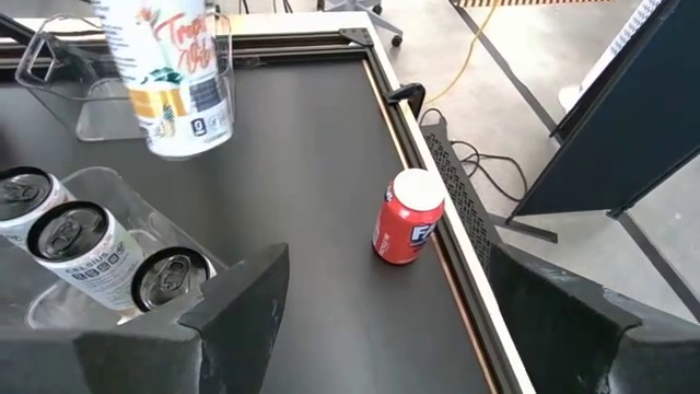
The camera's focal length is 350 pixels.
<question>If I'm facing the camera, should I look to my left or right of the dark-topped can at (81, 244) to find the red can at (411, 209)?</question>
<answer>left</answer>
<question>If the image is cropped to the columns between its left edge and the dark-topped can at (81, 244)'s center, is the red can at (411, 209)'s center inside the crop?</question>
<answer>no</answer>
